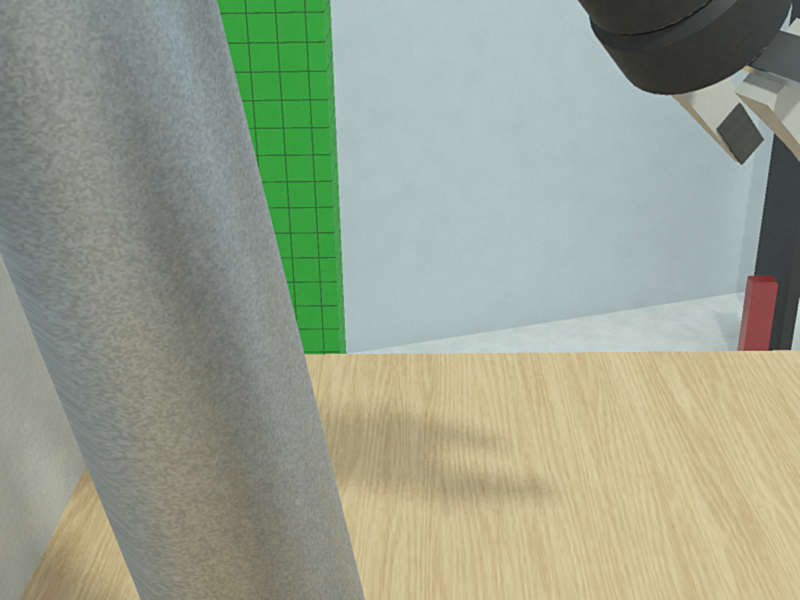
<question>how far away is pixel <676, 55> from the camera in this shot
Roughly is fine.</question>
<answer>About 0.4 m</answer>
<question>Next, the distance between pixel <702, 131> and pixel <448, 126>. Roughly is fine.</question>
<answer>About 0.8 m</answer>
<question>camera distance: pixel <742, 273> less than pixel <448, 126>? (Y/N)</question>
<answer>N</answer>
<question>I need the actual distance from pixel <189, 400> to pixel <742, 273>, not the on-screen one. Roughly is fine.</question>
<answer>About 3.1 m</answer>
